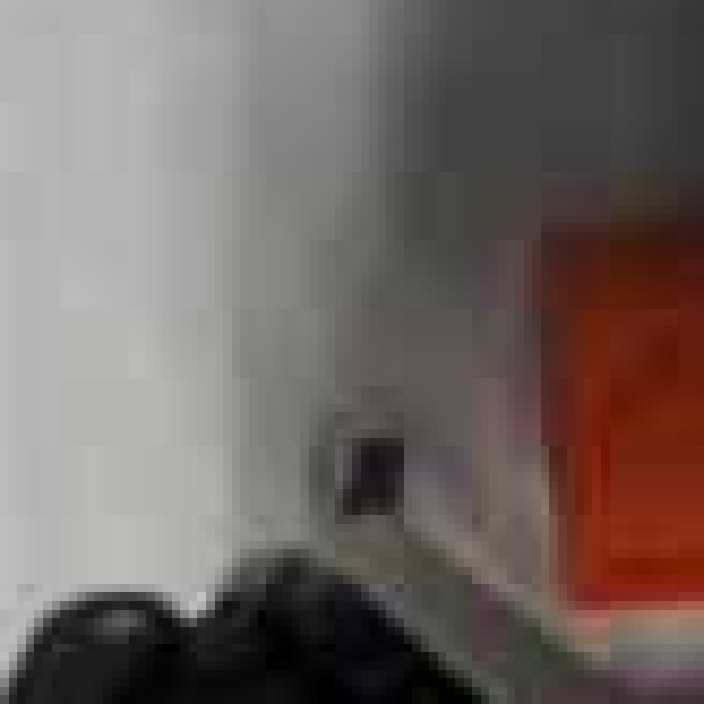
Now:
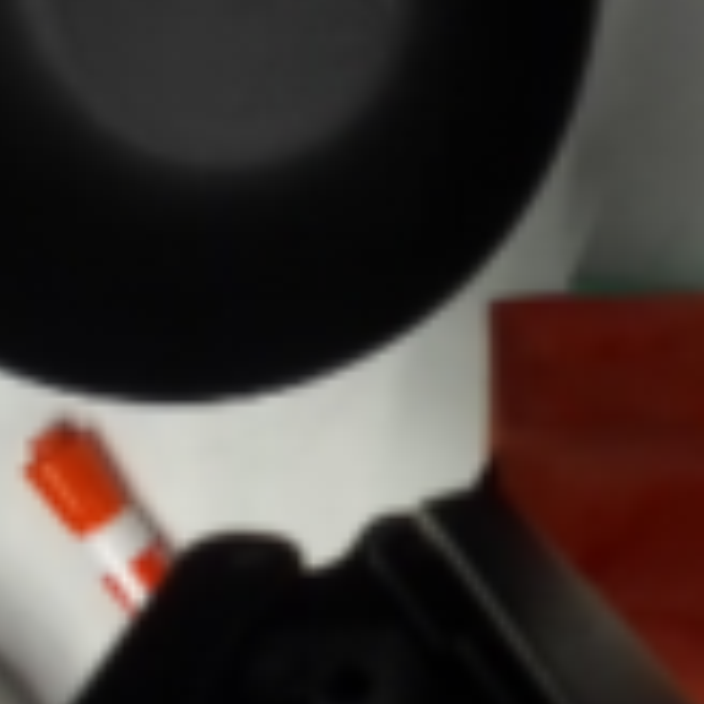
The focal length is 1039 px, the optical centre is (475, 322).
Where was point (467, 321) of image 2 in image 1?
out of view
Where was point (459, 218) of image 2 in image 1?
out of view
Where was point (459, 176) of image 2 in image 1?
out of view
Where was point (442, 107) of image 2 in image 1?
out of view
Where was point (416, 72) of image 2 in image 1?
out of view
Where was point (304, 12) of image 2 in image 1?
out of view
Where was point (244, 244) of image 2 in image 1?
out of view
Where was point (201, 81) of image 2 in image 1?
out of view
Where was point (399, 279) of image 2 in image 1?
out of view
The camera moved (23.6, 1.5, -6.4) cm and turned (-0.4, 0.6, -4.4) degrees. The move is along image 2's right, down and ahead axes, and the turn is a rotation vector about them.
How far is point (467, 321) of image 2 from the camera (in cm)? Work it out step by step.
Match in image 1: out of view, so can't triangulate
Depth ≈ 27.1 cm
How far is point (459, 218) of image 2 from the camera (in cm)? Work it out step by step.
Match in image 1: out of view, so can't triangulate
Depth ≈ 21.9 cm
